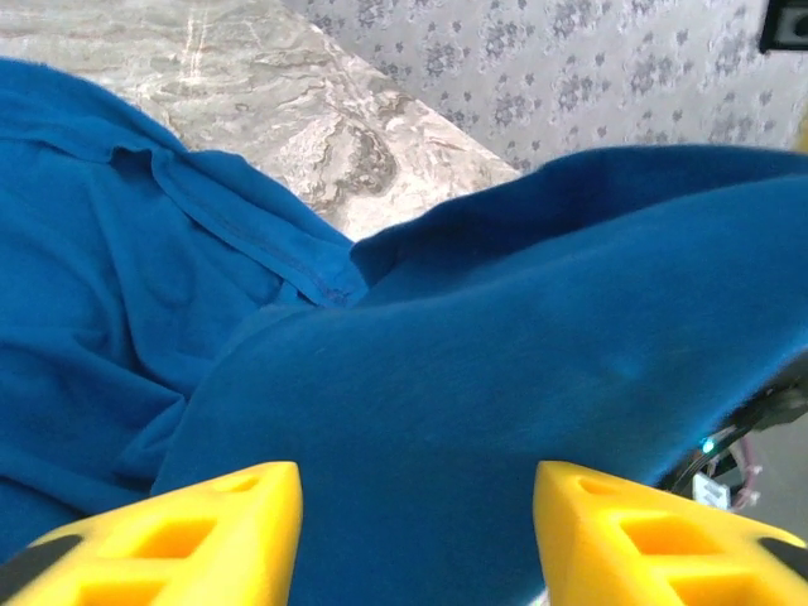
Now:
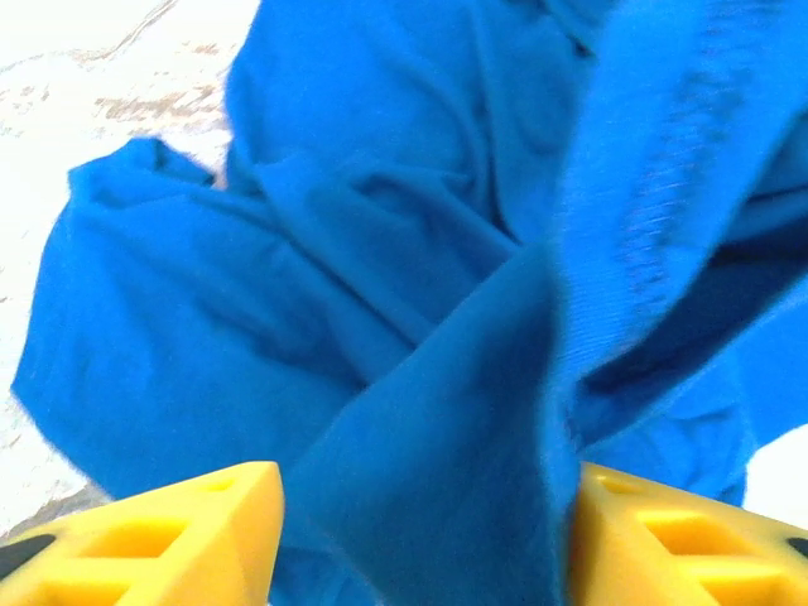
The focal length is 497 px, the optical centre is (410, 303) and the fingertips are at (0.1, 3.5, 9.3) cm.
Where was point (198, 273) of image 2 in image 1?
out of view
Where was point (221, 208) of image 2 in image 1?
out of view
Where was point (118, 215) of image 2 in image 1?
out of view
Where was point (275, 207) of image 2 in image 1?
out of view
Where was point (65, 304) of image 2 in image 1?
out of view
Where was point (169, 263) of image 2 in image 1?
out of view
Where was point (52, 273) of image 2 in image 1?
out of view
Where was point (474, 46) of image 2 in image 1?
[95, 216]
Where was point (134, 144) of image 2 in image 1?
out of view
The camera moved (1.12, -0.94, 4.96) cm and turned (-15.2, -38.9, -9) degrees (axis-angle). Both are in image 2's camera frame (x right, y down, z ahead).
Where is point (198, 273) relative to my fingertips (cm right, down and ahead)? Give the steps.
Same point in image 1: out of view, so can't triangulate
Depth by eye ≈ 21.6 cm
Right of the camera = (x − centre x) × depth / focal length = (198 − 410) × 21.6 / 497 = -9.2 cm
Down from the camera = (y − centre y) × depth / focal length = (273 − 303) × 21.6 / 497 = -1.3 cm
From the fingertips = (right, down, depth) − fingertips = (-9.2, -1.3, 21.6) − (0.1, 3.5, 9.3) = (-9.3, -4.8, 12.3) cm
Would closing now pinch that exact spot? no
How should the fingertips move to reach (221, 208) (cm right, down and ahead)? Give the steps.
Same point in image 1: out of view, so can't triangulate
Depth by eye ≈ 22.9 cm
Right of the camera = (x − centre x) × depth / focal length = (221 − 410) × 22.9 / 497 = -8.7 cm
Down from the camera = (y − centre y) × depth / focal length = (208 − 303) × 22.9 / 497 = -4.4 cm
From the fingertips = (right, down, depth) − fingertips = (-8.7, -4.4, 22.9) − (0.1, 3.5, 9.3) = (-8.8, -7.9, 13.6) cm
Would closing now pinch that exact spot? no
